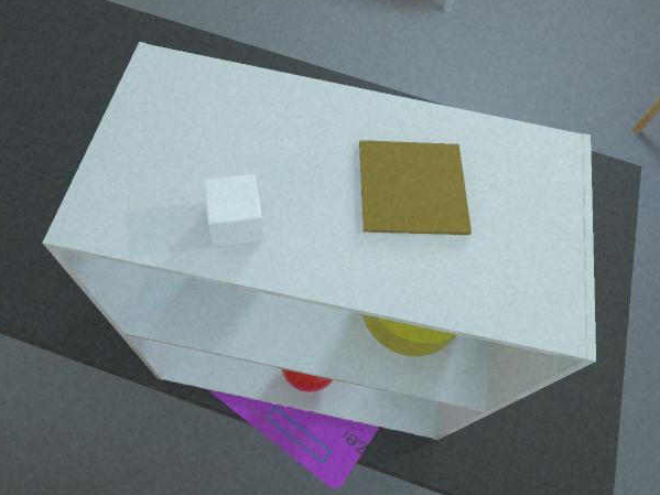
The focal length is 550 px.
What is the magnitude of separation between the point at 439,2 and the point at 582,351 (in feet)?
6.484

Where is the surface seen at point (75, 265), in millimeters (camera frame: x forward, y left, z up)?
(428, 198, -14)

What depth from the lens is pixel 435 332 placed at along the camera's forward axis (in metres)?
0.547

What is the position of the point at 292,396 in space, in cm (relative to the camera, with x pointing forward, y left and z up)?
(75.7, 5.1, -20.4)

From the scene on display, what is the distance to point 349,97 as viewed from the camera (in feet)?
1.531

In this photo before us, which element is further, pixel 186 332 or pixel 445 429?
pixel 445 429

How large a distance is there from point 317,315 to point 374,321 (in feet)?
0.216

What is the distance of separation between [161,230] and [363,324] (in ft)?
0.886

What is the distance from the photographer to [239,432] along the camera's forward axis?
1.343m

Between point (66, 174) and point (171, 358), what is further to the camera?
point (66, 174)

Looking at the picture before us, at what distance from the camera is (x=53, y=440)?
1.299m

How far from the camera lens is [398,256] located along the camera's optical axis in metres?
0.404

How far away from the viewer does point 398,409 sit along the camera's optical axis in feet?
2.498

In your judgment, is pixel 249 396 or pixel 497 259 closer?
pixel 497 259

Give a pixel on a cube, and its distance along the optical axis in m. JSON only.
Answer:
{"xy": [233, 210], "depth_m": 0.369}

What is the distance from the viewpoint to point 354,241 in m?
0.406

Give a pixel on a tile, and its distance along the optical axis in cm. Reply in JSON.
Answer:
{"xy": [413, 189], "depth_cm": 42.7}

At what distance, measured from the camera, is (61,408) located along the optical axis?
1332 millimetres

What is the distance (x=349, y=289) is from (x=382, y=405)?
422mm
